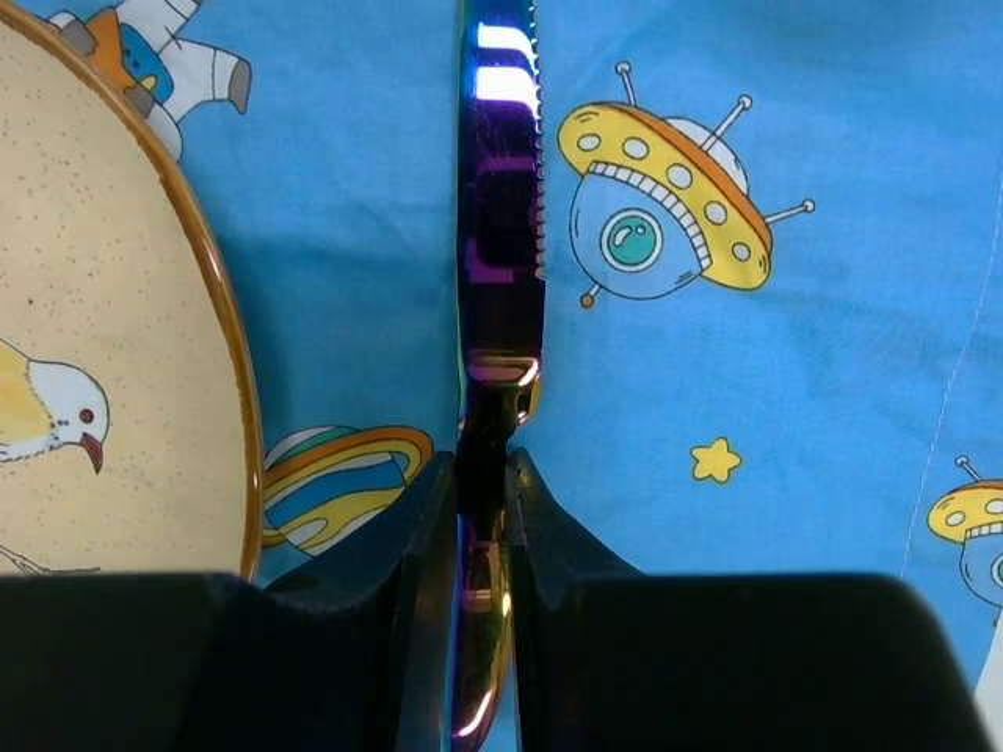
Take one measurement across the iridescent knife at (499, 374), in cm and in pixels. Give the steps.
Physical size ≈ 1.7 cm
Edges: (462, 374), (540, 375)
Size in pixels = sqrt((540 - 462)^2 + (375 - 374)^2) = 78 px
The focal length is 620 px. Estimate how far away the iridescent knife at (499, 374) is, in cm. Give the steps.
Depth = focal length * physical size / size in pixels = 620 * 1.7 / 78 = 13.5 cm
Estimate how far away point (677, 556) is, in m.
0.164
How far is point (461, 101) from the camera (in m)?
0.128
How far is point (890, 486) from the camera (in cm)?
16.0
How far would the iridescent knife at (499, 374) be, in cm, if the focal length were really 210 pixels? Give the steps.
Depth = focal length * physical size / size in pixels = 210 * 1.7 / 78 = 4.6 cm
